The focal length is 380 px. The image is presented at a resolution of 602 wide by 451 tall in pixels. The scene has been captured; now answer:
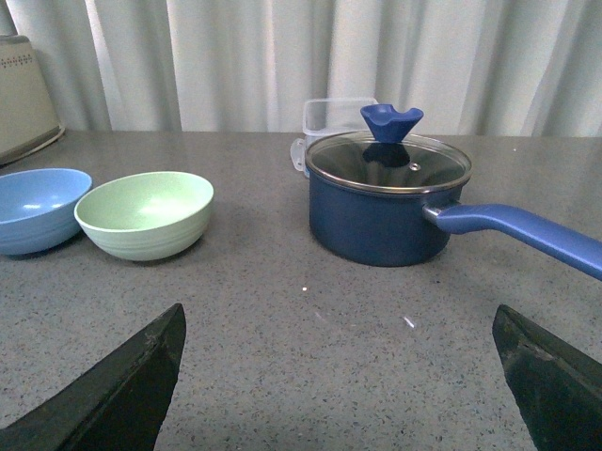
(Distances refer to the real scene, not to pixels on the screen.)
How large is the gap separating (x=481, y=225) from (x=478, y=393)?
0.12 metres

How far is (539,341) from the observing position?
0.271ft

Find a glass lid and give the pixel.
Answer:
(388, 161)

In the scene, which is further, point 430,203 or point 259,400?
point 430,203

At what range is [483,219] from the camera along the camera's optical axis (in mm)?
293

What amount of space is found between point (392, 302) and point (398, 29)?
0.56 metres

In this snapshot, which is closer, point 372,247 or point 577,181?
point 372,247

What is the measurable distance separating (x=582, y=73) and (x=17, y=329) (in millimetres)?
940

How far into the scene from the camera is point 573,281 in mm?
350

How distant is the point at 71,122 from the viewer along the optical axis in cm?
78.3

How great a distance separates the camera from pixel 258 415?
23.9cm

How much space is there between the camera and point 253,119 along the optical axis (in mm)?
773

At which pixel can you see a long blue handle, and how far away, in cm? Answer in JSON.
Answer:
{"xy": [528, 235], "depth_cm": 26.2}

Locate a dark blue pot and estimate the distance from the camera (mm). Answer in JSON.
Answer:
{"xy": [381, 221], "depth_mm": 344}

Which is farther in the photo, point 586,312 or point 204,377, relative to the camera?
point 586,312

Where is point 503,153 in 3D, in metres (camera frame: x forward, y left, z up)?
(0.638, -0.347, 0.132)

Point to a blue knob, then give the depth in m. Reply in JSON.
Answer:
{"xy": [390, 121], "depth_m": 0.380}

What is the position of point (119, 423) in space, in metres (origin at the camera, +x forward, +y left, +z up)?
(0.071, 0.035, -0.037)

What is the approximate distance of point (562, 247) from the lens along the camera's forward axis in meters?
0.24

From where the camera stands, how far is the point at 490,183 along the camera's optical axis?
21.99 inches

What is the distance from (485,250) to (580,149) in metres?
0.42
